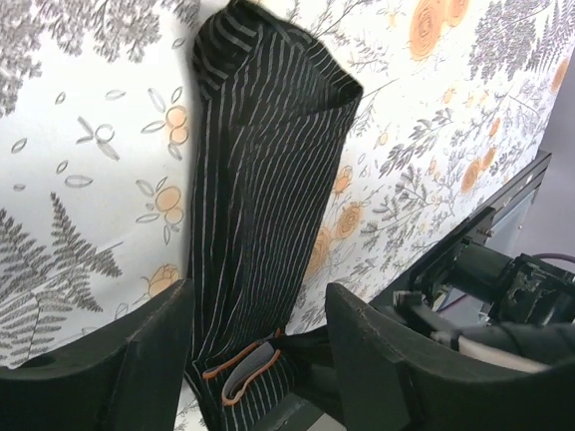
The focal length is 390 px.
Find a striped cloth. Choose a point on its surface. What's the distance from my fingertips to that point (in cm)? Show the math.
Where the fingertips would meet: pixel (258, 290), depth ≈ 14.9 cm
Striped cloth: pixel (280, 104), depth ≈ 18.9 cm
Ahead = object depth - fingertip depth = 18.9 - 14.9 = 4.0 cm
Right of the fingertips ≈ 1.0 cm
Down from the fingertips ≈ -8.5 cm
Total distance = √(ahead² + right² + down²) = √(4.0² + 1.0² + (-8.5)²) = 9.4 cm
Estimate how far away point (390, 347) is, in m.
0.085
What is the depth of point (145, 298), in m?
0.195
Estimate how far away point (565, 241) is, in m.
0.658
